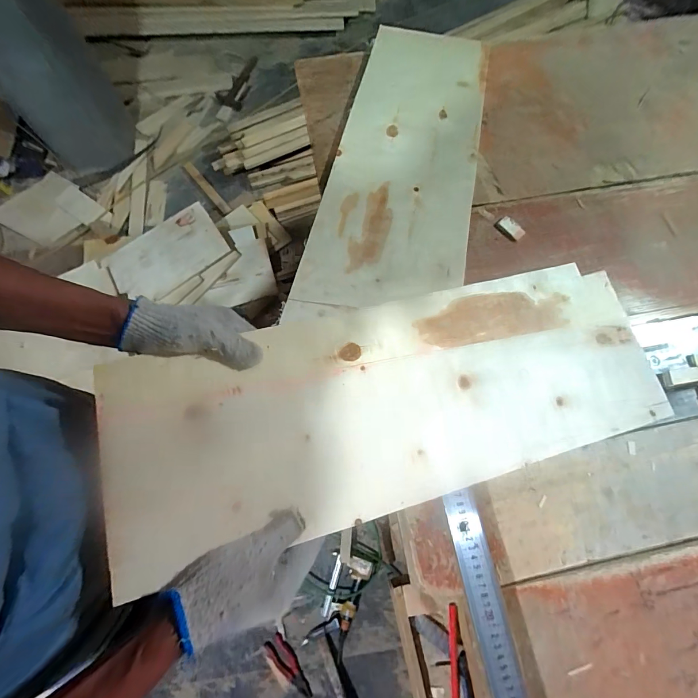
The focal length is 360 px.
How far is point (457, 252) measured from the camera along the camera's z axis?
1.829 feet

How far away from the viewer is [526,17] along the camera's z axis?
1.514 meters

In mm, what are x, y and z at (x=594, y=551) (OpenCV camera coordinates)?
(327, 268, 474)

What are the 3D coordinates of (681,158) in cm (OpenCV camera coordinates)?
(59.9, -34.3, 63.1)

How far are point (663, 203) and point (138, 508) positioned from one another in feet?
2.887

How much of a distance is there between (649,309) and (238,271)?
1.183 m

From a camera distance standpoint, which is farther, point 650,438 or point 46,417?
point 650,438

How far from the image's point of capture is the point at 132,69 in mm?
1512

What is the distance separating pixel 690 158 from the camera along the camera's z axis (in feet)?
2.077

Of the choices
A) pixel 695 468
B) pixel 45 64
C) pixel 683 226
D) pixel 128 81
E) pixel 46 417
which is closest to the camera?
pixel 46 417

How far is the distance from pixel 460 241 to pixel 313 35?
1526 mm

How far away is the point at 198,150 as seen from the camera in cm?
150.4

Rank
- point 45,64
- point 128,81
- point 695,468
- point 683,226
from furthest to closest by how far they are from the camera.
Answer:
point 128,81, point 45,64, point 683,226, point 695,468

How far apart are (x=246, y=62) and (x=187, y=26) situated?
0.277m

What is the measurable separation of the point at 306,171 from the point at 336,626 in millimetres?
1617

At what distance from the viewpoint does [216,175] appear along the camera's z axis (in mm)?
1488

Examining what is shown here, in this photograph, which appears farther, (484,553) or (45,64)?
(45,64)

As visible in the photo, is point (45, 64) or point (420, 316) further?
point (45, 64)

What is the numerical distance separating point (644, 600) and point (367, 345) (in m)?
0.474

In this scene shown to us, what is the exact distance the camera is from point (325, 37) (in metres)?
1.515

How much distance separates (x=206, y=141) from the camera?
5.004 feet

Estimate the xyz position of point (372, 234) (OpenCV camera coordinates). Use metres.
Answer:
(0.038, -0.185, 0.576)

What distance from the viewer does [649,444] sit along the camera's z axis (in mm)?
511
